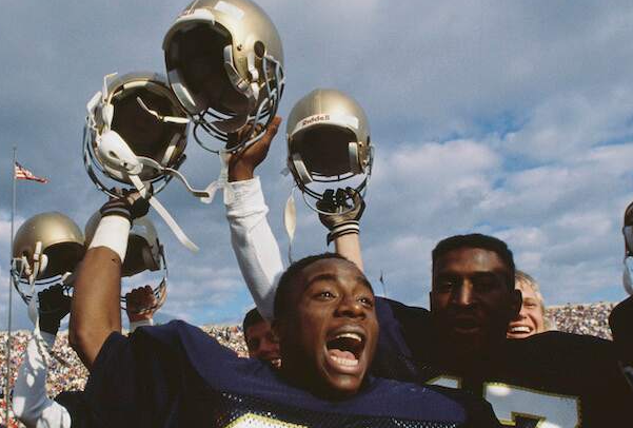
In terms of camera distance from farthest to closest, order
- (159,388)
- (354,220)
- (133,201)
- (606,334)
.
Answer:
(606,334), (354,220), (133,201), (159,388)

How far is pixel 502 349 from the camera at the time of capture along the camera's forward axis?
8.27 feet

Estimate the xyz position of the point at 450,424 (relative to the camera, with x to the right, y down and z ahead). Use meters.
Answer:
(0.37, 0.60, 1.91)

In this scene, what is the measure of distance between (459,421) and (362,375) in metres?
0.29

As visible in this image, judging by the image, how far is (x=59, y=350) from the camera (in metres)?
35.6

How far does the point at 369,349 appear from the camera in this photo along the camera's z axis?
2008 millimetres

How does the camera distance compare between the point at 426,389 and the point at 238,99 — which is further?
the point at 238,99

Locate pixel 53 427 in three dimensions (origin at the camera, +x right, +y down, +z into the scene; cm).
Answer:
(-109, 88, 248)

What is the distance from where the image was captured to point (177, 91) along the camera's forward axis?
8.94ft

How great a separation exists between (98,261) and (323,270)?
0.86m

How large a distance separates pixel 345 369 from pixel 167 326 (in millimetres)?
587

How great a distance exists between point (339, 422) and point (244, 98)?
4.68 feet

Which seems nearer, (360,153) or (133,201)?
(133,201)

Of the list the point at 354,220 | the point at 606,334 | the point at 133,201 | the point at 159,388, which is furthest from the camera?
the point at 606,334

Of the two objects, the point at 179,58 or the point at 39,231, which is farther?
the point at 39,231

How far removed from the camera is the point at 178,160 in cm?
287

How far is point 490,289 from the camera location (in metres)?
2.53

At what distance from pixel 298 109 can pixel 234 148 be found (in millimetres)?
858

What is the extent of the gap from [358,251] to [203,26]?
1.26 meters

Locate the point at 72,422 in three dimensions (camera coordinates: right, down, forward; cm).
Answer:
(-105, 89, 258)

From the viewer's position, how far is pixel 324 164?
11.3ft

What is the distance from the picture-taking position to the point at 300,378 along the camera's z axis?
2.00 meters

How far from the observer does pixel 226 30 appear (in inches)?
105
